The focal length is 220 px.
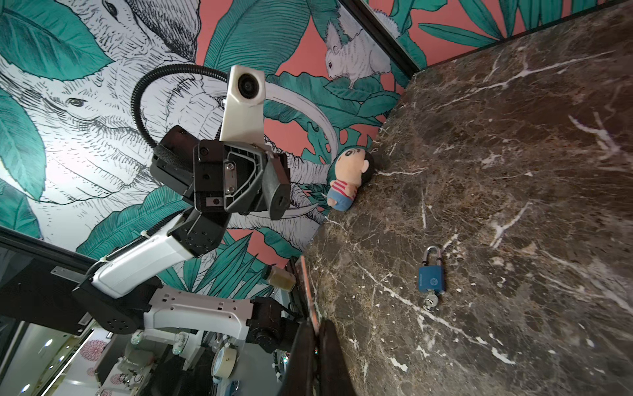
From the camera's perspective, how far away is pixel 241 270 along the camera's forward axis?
80.2cm

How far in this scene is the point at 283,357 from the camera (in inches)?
21.95

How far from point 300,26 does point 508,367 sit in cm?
78.9

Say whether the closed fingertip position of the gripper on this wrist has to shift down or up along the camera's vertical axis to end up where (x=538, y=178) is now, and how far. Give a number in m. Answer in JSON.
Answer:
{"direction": "up", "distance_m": 0.084}

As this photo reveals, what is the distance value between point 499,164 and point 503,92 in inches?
5.93

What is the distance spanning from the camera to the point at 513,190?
310 mm

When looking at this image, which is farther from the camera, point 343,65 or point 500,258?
point 343,65

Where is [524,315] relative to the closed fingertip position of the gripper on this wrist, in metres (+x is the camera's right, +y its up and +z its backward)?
(0.232, -0.062, -0.148)

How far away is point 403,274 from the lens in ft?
1.30

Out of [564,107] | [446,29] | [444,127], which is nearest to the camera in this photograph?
[564,107]

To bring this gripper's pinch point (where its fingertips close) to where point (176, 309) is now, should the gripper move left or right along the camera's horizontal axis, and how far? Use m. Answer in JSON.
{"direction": "left", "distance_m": 0.263}

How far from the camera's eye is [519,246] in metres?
0.28

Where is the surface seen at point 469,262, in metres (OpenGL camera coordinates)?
(0.221, -0.076, -0.315)

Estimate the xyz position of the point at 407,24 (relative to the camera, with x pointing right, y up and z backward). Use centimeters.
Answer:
(25.8, 46.2, -60.7)

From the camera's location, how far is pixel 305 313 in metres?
0.59

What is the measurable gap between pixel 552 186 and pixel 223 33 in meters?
0.74

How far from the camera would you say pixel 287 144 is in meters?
0.71

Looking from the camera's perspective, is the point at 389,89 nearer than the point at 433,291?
No

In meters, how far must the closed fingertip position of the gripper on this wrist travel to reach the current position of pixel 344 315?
0.41

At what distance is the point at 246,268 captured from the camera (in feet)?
2.64

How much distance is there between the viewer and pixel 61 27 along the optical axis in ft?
1.64

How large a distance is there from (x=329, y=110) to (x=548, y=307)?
25.60 inches

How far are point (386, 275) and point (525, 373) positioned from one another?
0.22 metres

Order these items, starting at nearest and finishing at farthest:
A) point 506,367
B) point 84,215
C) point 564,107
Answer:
point 506,367 < point 564,107 < point 84,215

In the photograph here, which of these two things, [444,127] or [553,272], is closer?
[553,272]

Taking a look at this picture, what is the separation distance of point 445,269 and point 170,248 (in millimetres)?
419

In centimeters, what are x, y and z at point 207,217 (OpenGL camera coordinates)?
(-14.8, -1.6, -31.0)
